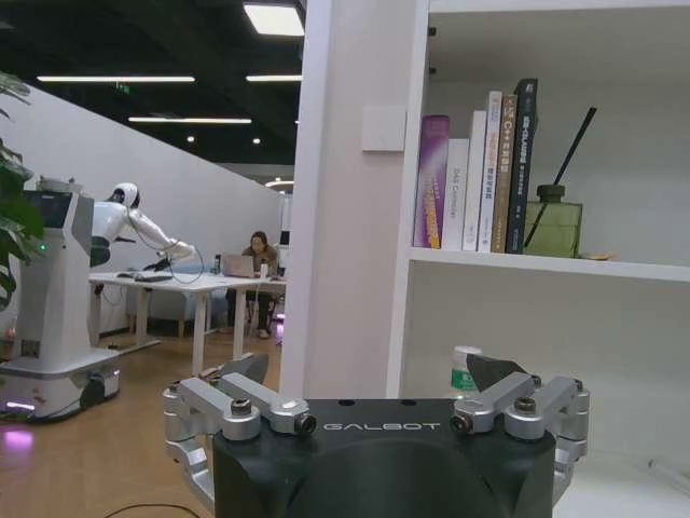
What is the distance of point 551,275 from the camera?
0.777m

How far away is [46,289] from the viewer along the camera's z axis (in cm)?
230.3

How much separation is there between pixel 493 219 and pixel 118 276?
10.695 feet

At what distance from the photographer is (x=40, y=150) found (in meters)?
3.437

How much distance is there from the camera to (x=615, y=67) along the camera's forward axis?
2.256 ft

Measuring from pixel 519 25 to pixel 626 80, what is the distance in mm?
284

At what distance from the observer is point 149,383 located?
3048 mm

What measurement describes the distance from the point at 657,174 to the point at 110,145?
446.4 centimetres

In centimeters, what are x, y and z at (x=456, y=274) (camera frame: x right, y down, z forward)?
(21.8, 2.1, 81.2)

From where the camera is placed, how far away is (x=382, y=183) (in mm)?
851

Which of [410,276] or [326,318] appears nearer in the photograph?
[410,276]

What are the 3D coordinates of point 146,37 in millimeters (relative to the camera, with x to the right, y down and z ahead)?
(-2623, -3021, 5603)

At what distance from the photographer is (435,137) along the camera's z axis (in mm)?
643

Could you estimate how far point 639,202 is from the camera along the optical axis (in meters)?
0.747

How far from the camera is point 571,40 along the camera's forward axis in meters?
0.619

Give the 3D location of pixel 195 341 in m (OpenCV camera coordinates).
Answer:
(-1.082, 0.570, 3.098)

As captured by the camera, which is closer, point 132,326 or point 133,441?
point 133,441

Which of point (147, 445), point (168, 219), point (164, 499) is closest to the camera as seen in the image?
point (164, 499)

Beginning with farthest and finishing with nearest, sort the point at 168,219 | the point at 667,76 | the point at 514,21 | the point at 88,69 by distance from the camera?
1. the point at 88,69
2. the point at 168,219
3. the point at 667,76
4. the point at 514,21

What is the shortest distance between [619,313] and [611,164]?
0.885ft

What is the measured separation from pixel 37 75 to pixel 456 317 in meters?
7.704

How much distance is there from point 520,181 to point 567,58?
0.798 feet

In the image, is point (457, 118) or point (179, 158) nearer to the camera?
point (457, 118)
